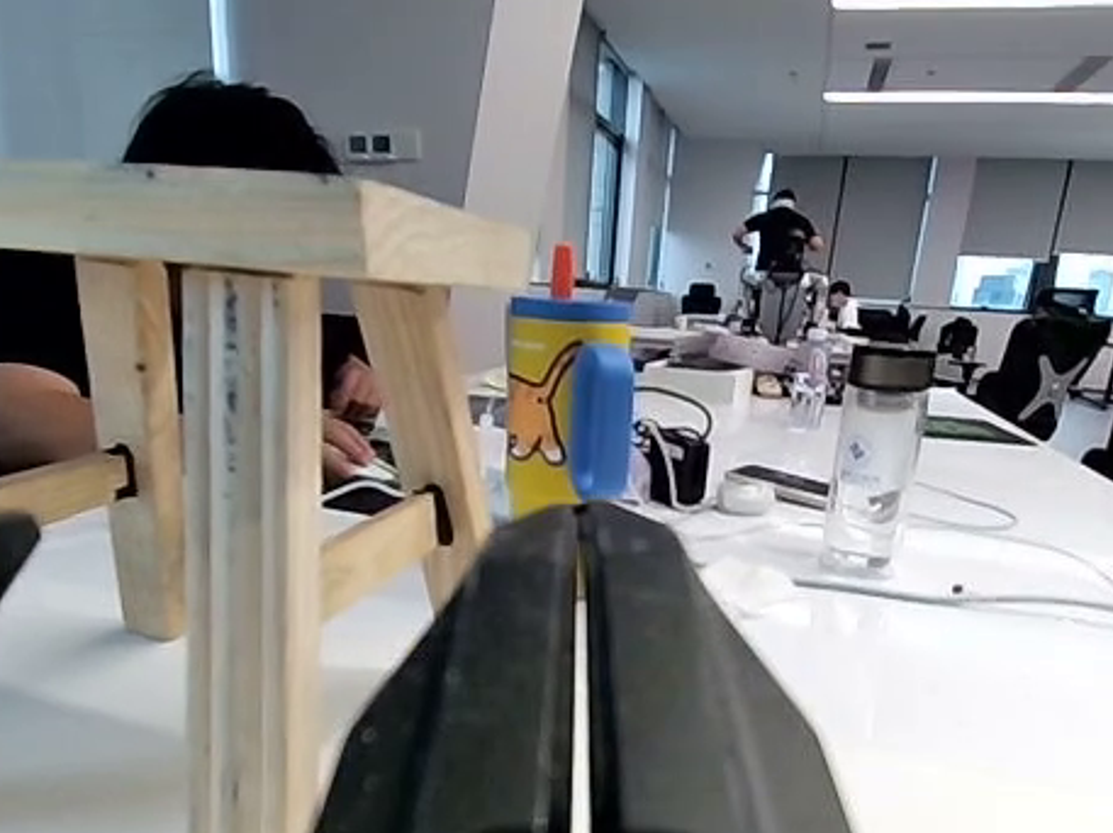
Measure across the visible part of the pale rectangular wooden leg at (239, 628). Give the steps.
Real span ≈ 3.7 cm
Edge pixels: (188, 629), (317, 628)
Apparent span = √((317 − 188)² + (629 − 628)²) = 129 px
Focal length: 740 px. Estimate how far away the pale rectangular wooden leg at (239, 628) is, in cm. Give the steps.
Distance from the camera = focal length × real span / apparent span = 740 × 3.7 / 129 = 21.2 cm
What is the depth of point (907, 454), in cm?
57.9
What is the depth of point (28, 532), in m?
0.147
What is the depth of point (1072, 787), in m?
0.343
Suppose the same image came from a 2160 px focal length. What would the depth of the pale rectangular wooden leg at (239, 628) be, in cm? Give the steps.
Distance from the camera = focal length × real span / apparent span = 2160 × 3.7 / 129 = 62.0 cm
